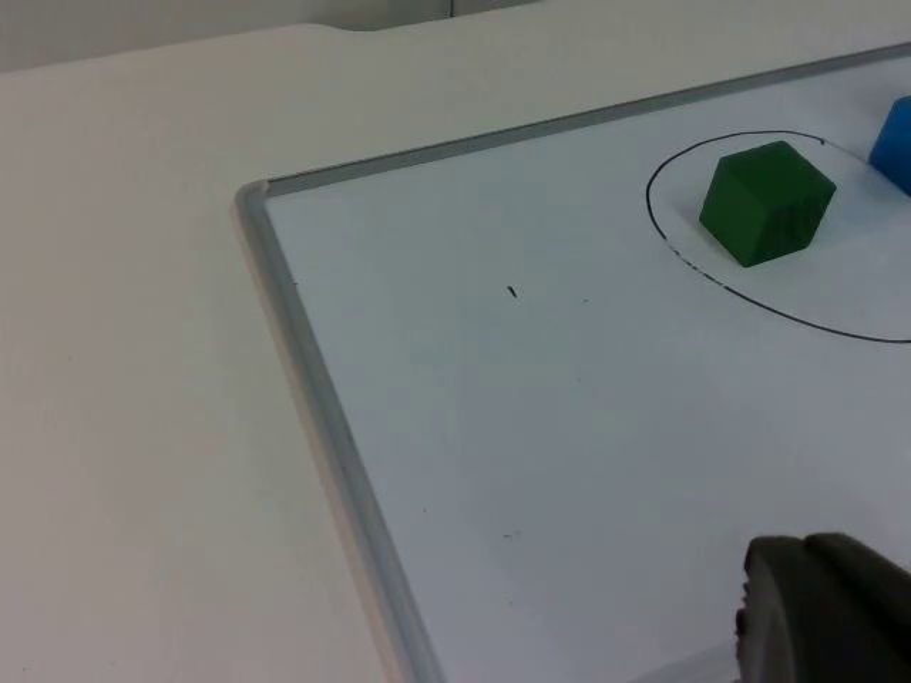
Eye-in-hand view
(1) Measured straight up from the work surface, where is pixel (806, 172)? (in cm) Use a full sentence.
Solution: Measured up from the work surface, pixel (806, 172) is at 5.3 cm.
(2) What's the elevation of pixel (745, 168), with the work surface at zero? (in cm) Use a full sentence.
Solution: Pixel (745, 168) is 5.2 cm above the work surface.
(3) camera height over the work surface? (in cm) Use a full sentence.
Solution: The lens's height over the work surface is 37.6 cm.
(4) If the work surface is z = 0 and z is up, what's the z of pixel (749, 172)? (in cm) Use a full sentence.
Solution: Relative to the work surface, the height of pixel (749, 172) is 5.2 cm.
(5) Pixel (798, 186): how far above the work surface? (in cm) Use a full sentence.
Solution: Measured up from the work surface, pixel (798, 186) is at 5.2 cm.
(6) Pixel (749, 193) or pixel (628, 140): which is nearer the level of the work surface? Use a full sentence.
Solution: Of pixel (749, 193) and pixel (628, 140), pixel (628, 140) is lower.
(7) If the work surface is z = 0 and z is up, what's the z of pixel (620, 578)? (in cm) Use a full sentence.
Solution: Measured up from the work surface, pixel (620, 578) is at 0.0 cm.
